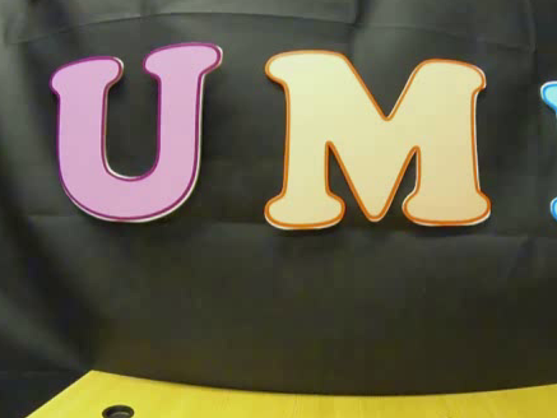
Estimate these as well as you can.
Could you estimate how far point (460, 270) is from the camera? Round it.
That's 58 cm.
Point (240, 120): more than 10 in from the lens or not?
yep
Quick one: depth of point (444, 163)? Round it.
It's 58 cm away.
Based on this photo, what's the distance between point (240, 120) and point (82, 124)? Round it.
Roughly 25 cm.
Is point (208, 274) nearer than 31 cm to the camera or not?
nope
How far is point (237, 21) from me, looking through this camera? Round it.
Roughly 59 cm from the viewpoint.
